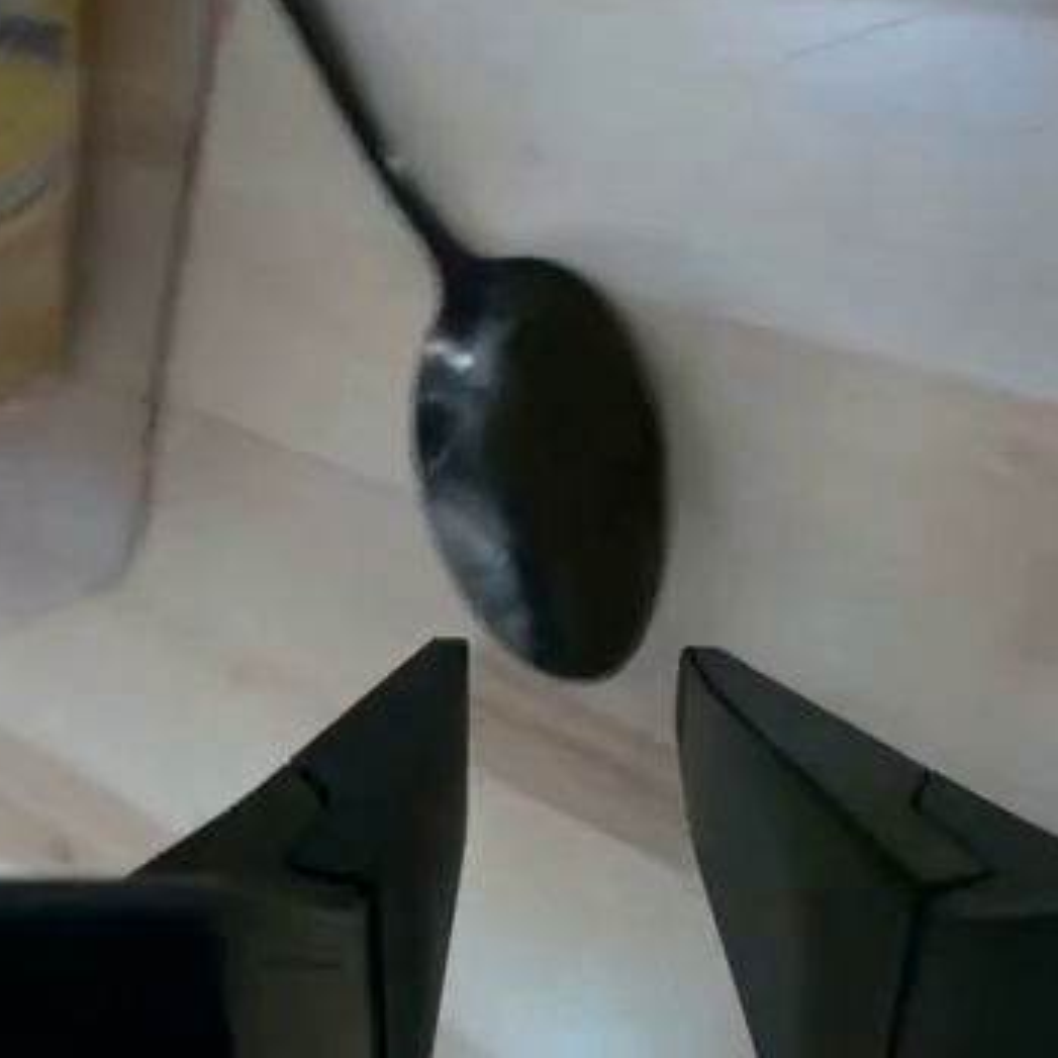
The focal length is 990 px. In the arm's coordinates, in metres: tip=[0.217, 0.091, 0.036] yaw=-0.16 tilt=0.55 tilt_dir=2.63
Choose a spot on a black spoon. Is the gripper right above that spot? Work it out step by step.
Black spoon: at (541, 510)
Going straight down, the gripper lands at: (714, 588)
Offset right in the picture: about -0.019 m
Offset up in the picture: about 0.014 m
Picture right, in the arm's axes = (cos(yaw), sin(yaw)) = (cos(-0.16), sin(-0.16)) = (0.987, -0.159)
Picture up, in the arm's axes = (-sin(yaw), cos(yaw)) = (0.159, 0.987)
Move = offset right * picture right + offset up * picture up = -0.019 * (0.987, -0.159) + 0.014 * (0.159, 0.987) = (-0.017, 0.017) m
New position = tip + move = (0.217, 0.091) + (-0.017, 0.017) = (0.200, 0.108) m
Distance to move = sqrt((-0.017)^2 + 0.017^2) = 0.024 m
Lined up (within 0.02 m)? 0.024 >= 0.02, so no
